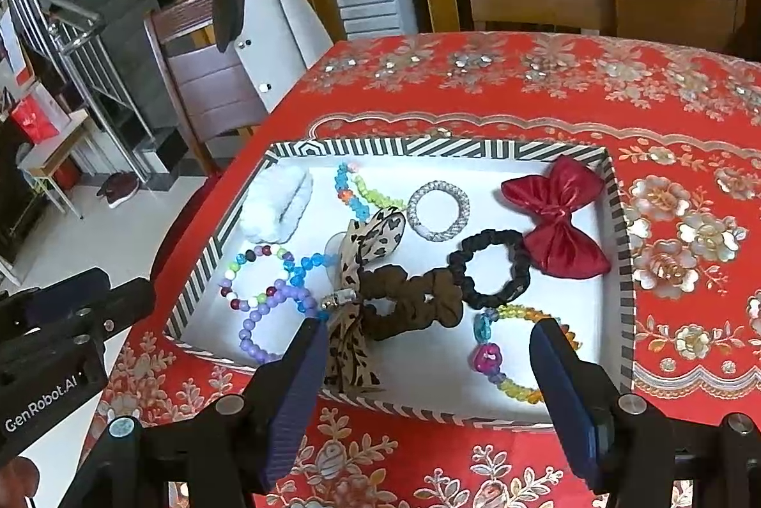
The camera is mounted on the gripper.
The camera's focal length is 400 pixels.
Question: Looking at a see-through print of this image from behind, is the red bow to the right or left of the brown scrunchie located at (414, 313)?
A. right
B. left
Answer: B.

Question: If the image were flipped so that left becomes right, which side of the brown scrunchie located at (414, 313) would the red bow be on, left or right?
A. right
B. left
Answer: B.

